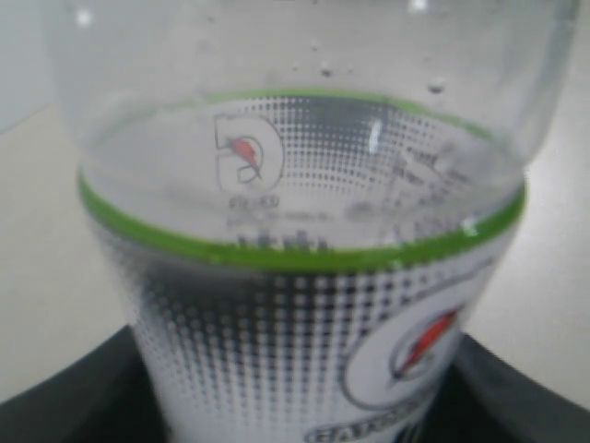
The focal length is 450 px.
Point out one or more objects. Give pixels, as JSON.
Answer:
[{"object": "bottle", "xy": [304, 278]}]

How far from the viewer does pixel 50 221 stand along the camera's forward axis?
1.009 ft

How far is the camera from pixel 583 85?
356mm

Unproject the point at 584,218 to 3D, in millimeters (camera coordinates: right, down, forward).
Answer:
(154, 9, 243)

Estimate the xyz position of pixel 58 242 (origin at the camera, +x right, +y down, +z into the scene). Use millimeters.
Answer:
(-148, 26, 288)

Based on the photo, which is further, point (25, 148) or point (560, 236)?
point (25, 148)

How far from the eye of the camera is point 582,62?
386mm

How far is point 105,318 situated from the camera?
23.3 centimetres

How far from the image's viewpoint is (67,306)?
24.3 centimetres

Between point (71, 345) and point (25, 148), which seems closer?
point (71, 345)

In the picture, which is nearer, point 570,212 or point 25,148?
point 570,212

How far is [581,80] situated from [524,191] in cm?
16.7

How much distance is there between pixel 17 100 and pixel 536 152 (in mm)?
427

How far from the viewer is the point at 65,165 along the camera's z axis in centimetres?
36.6

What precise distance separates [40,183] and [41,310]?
0.461 ft

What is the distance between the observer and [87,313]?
23.8cm

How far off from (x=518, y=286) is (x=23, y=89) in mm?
428

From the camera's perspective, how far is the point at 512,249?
9.14 inches
